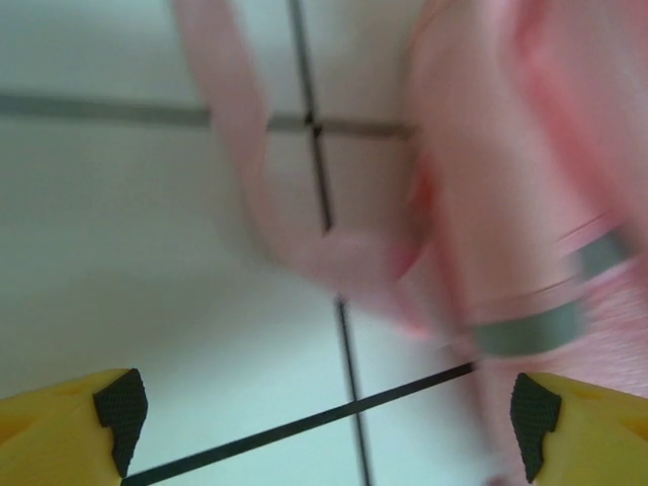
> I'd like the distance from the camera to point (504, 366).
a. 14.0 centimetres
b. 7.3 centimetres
a
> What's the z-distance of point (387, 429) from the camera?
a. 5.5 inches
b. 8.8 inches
a
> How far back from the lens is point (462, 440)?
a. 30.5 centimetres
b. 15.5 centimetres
b
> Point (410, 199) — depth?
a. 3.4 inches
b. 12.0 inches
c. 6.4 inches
c
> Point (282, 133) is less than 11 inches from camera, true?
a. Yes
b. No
a
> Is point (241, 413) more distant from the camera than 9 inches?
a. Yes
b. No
b
